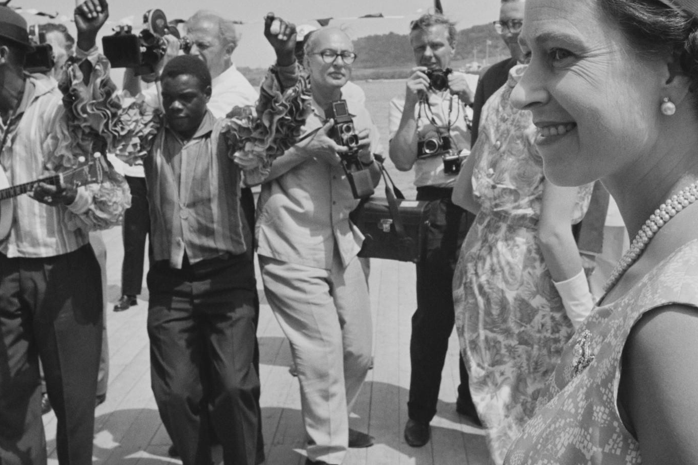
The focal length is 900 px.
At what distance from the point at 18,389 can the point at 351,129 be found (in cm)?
183

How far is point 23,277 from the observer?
12.8 ft

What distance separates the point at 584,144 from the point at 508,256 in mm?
2403

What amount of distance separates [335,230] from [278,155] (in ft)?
1.65

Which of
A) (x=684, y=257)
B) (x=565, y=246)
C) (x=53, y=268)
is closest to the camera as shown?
(x=684, y=257)

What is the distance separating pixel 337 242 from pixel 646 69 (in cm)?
344

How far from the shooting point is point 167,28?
4912 mm

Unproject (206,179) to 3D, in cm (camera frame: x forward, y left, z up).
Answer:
(408, 64, 24)

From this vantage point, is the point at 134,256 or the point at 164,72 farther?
the point at 134,256

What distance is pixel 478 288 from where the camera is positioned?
3.61 meters

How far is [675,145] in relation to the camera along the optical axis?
1112 mm

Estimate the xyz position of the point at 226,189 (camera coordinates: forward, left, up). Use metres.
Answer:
(4.11, 0.55, 0.20)

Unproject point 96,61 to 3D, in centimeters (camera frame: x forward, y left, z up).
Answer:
(375, 104, 71)

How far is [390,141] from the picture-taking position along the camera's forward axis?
4.84m

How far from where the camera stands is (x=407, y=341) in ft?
21.0

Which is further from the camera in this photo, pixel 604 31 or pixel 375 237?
pixel 375 237

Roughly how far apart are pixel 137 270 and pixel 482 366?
12.9 ft

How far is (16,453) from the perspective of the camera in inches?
157

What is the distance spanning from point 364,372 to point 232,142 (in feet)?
4.64

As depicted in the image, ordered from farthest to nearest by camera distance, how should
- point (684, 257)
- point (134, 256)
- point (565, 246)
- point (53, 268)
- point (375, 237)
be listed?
point (134, 256), point (375, 237), point (53, 268), point (565, 246), point (684, 257)

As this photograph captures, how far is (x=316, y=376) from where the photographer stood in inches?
171

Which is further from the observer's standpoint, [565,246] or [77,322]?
[77,322]

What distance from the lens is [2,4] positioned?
393 centimetres
